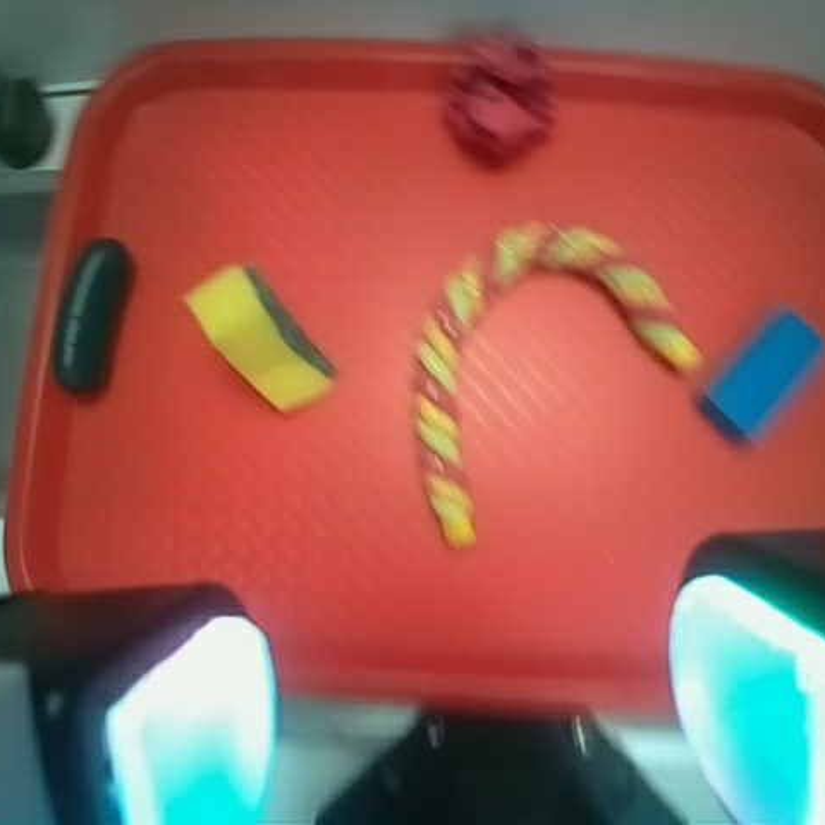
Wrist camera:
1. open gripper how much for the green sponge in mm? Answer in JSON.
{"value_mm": 30}
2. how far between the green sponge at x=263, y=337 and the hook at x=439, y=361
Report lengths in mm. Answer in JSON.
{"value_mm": 74}
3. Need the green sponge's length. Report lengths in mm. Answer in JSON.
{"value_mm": 67}
